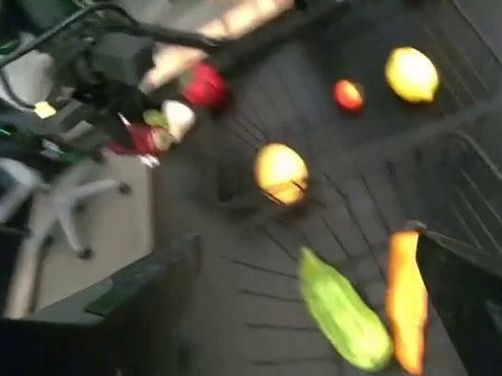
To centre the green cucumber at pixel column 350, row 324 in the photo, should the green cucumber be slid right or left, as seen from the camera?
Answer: Left.
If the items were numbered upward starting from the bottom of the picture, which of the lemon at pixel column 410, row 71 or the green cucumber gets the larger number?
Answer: The lemon.
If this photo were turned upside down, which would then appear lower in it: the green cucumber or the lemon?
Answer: The lemon.
